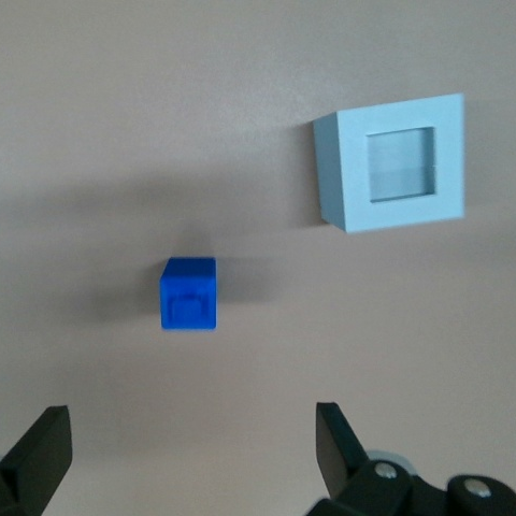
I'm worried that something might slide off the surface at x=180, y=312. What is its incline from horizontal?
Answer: 6°
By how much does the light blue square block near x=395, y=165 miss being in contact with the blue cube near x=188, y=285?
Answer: 9.8 cm
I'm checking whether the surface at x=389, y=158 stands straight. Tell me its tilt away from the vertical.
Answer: 87°
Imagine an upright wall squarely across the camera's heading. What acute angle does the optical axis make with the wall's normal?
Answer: 77°
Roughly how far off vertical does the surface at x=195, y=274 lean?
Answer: 3°
